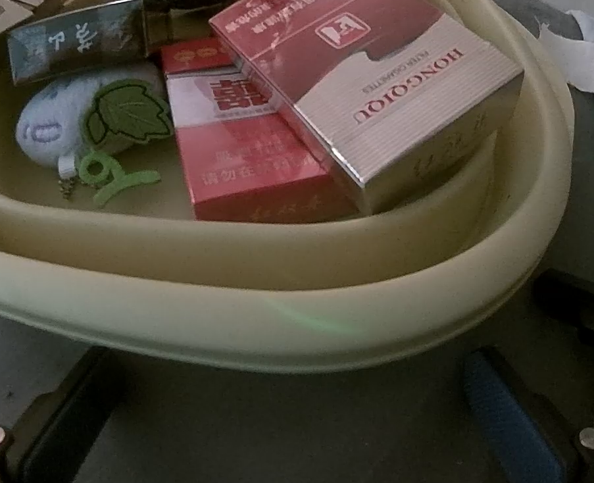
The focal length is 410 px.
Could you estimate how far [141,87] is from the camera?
10.5 cm

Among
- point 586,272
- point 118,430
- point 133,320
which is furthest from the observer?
point 586,272

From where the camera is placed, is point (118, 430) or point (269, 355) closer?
point (269, 355)

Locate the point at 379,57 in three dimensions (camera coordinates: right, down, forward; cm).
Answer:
(1.9, -4.3, 8.7)

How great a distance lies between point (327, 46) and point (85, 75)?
7.2 centimetres

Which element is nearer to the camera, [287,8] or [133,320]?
[133,320]

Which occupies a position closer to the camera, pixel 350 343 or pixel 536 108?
pixel 350 343

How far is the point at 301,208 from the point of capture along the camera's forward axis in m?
0.095

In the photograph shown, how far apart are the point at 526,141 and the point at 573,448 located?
85 mm

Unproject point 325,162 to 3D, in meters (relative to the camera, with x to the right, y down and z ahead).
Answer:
(0.006, -0.017, 0.088)

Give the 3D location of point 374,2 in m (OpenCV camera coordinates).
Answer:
(0.021, -0.063, 0.092)

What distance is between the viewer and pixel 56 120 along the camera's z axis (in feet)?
0.327

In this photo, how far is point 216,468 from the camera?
93 millimetres

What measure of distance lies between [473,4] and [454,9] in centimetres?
1.0

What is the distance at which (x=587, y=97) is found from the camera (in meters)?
0.186

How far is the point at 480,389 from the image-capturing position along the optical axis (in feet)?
0.311

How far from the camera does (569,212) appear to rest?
0.464ft

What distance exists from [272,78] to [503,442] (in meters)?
0.104

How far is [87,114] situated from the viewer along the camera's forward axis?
101 mm

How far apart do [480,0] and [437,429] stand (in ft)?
0.565

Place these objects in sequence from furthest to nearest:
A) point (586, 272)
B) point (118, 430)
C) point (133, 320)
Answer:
1. point (586, 272)
2. point (118, 430)
3. point (133, 320)

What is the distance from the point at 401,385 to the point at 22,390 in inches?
4.56

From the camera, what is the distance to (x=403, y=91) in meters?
0.082
